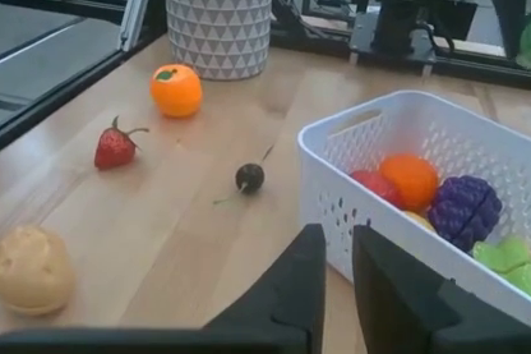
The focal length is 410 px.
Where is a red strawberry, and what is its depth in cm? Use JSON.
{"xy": [115, 152], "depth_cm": 35.3}
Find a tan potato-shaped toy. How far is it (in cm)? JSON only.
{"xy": [29, 260], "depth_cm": 23.2}
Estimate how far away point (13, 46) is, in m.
2.780
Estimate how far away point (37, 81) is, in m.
2.405
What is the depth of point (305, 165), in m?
0.263
